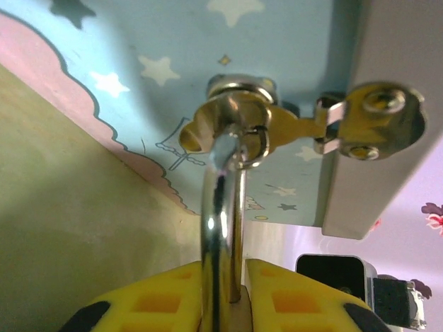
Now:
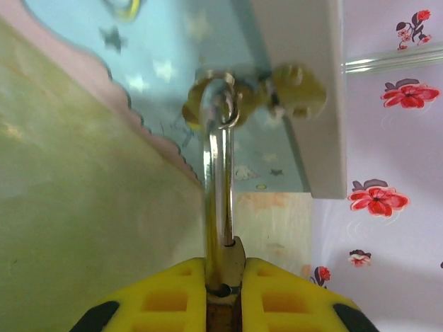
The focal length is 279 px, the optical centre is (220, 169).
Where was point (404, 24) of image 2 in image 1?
hidden
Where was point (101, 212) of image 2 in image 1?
[32, 227]
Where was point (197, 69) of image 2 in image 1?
moved
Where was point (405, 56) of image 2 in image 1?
hidden
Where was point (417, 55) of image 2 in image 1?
hidden
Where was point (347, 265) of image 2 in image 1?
hidden
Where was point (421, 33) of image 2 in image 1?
hidden
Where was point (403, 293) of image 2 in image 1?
hidden
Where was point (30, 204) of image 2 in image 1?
out of view
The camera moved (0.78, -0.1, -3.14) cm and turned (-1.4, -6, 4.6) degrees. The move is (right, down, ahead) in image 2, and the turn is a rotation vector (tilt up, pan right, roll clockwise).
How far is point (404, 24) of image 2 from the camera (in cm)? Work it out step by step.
Match in image 1: hidden, so can't triangulate
Depth by eye ≈ 62.4 cm
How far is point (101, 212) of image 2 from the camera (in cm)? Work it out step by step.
Match in image 1: (32, 227)
Lens distortion: small
With the camera's turn undone = (32, 227) rotated by (1.4, 6, -4.6) degrees = (77, 229)
Disparity in x = 77 - 101 = -24 px
Pixels from centre = 77 - 220 = -143 px
Depth = (focal length × move right - pixels from centre × move ahead) / disparity = (279 × 0.78 - (-143) × (-3.14)) / (-24) = (217.62 - 449.02) / (-24) = -231.4 / (-24) = 9.6 cm
